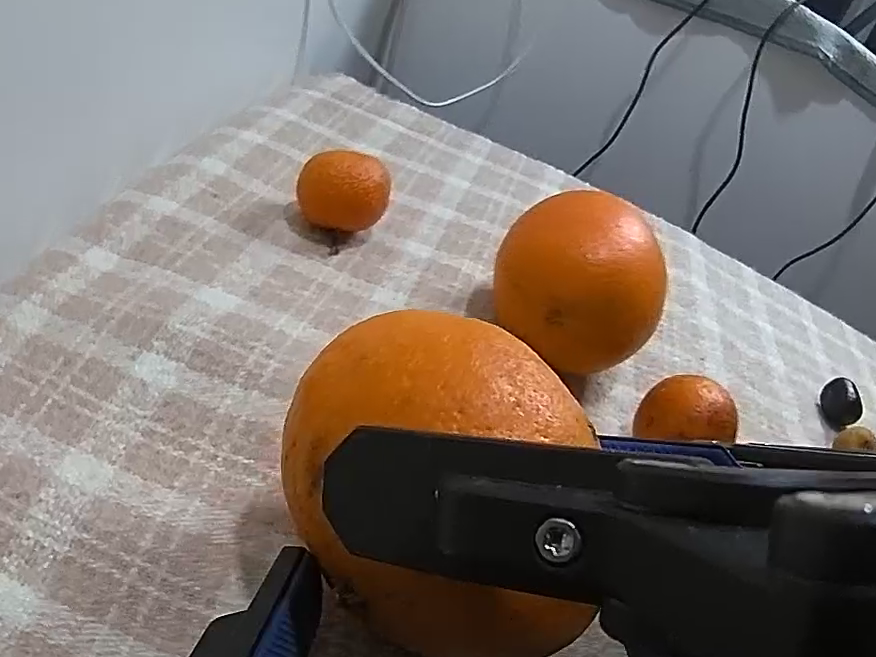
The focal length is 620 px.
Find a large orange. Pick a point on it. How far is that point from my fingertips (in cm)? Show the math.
Where the fingertips would meet: pixel (467, 559), depth ≈ 13.1 cm
Large orange: pixel (582, 277), depth ≈ 19.3 cm
Forward = object depth − fingertip depth = 19.3 − 13.1 = 6.2 cm
Right of the fingertips ≈ 3.7 cm
Down from the fingertips ≈ -7.4 cm
Straight-line distance = √(forward² + right² + down²) = √(6.2² + 3.7² + (-7.4)²) = 10.3 cm
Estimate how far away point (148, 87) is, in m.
0.197
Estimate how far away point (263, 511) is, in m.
0.145
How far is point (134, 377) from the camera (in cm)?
15.6
